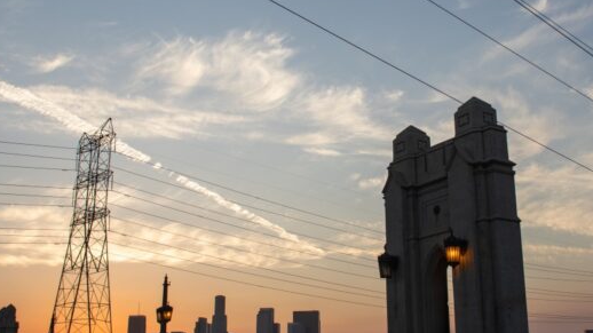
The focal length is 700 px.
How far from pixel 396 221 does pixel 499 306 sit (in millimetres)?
5626

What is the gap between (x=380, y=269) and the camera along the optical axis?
86.4ft

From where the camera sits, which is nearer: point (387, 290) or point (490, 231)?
point (490, 231)

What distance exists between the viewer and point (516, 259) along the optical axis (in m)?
22.4

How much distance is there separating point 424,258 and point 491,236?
12.1ft

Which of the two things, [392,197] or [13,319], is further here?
[13,319]

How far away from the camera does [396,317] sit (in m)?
25.8

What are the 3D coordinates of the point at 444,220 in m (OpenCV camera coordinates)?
(5.22, 1.90, 24.81)

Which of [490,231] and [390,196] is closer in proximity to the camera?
[490,231]

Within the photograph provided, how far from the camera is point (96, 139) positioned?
232ft

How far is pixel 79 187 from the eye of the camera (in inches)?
2728

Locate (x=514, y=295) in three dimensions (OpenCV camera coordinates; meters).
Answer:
(6.81, 4.04, 22.10)

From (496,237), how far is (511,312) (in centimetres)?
235

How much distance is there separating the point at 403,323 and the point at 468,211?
506cm

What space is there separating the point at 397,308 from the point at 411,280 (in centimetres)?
119

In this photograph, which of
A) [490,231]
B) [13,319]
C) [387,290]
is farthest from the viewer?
[13,319]

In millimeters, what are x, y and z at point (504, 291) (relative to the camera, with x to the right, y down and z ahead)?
(6454, 3878, 21977)

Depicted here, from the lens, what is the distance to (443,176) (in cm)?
2473

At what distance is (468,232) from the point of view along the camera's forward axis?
75.0ft

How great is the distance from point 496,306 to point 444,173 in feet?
16.2

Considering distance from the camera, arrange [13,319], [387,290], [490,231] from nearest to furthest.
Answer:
[490,231], [387,290], [13,319]

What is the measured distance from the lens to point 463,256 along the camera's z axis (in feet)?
74.1

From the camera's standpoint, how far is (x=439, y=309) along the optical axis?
84.0 ft
